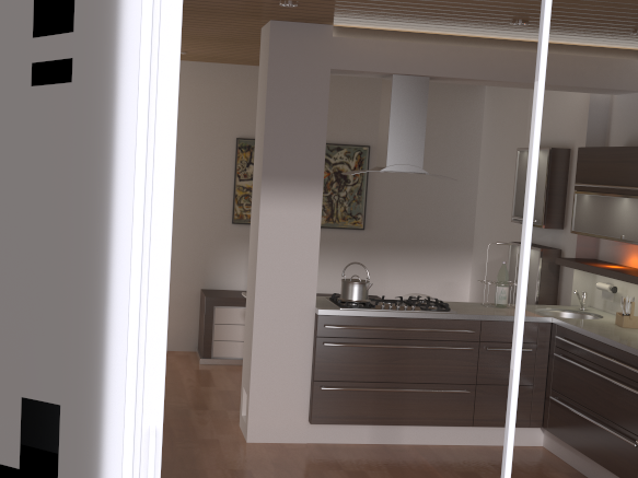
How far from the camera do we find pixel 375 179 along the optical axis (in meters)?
9.32

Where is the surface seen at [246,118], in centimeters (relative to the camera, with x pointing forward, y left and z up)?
(902, 67, 112)

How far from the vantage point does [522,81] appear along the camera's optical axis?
21.1 ft

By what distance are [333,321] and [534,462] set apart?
1587 millimetres

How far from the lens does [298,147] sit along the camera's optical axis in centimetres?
617

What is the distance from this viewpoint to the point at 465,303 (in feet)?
22.8

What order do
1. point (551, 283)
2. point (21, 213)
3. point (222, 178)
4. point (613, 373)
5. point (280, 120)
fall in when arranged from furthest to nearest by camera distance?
point (222, 178) > point (551, 283) > point (280, 120) > point (613, 373) > point (21, 213)

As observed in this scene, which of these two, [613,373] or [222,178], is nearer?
[613,373]

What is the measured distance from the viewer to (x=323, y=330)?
623 cm

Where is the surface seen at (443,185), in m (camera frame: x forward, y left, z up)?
(9.47, -1.20, 0.52)

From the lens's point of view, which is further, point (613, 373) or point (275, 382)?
point (275, 382)

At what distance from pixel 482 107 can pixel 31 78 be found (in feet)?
24.2

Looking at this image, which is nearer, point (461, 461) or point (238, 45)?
point (461, 461)

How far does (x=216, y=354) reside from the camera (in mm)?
8608

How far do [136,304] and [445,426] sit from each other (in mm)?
4187

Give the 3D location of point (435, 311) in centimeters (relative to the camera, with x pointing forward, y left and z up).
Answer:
(641, -76, -48)

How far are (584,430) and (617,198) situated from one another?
58.2 inches

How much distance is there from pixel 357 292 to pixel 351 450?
40.2 inches

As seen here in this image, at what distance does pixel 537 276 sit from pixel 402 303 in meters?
1.28

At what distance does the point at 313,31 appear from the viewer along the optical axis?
6125 millimetres

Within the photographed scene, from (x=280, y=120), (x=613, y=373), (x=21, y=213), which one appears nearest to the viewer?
(x=21, y=213)

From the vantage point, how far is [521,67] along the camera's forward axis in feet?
21.1

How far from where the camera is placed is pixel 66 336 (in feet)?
8.51
